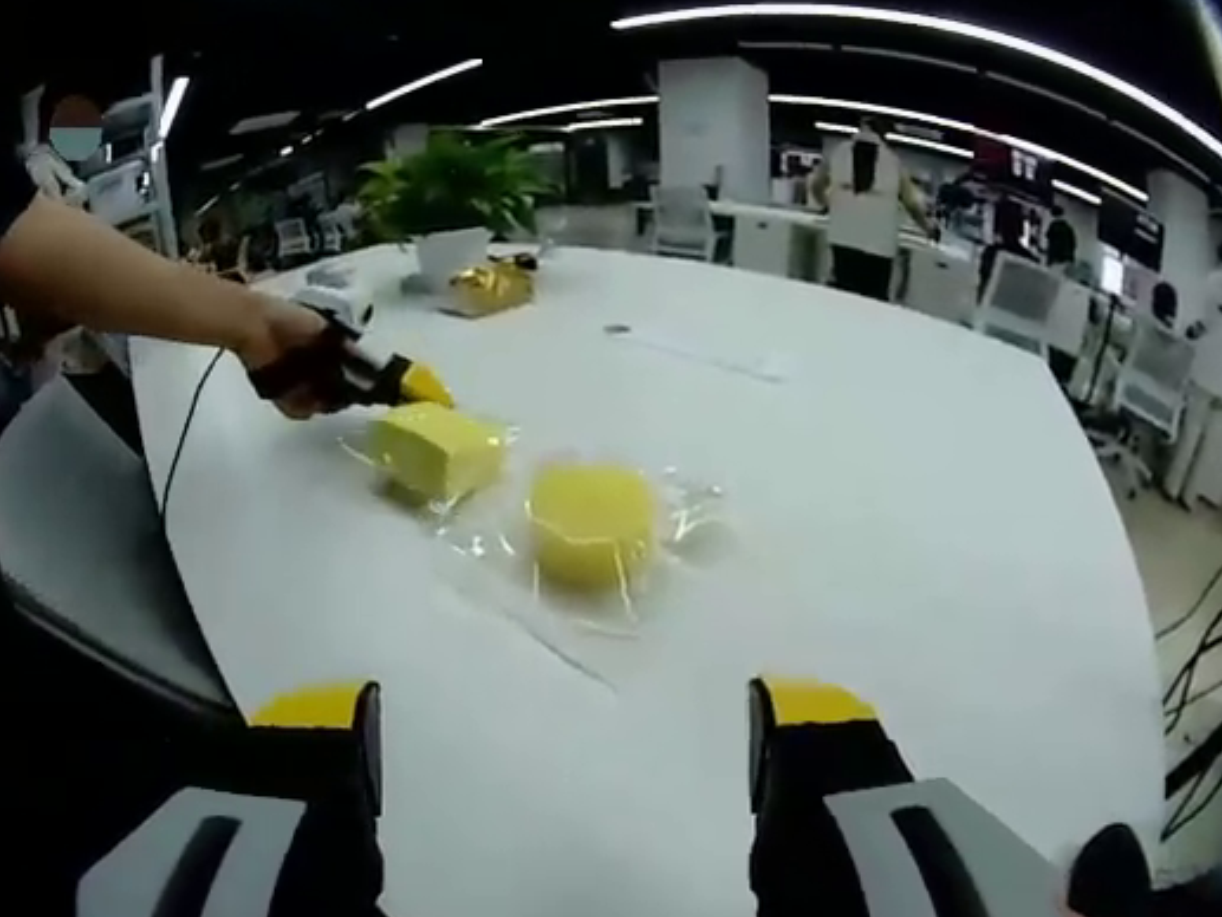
the round yellow block at [592, 523], width
7.5 cm.
How far away does the counter at [937, 523] sit from the point where this was shot?
30.0 cm.
Checking: how far is the round yellow block at [592, 523] from my camera right now?
27.8 cm.
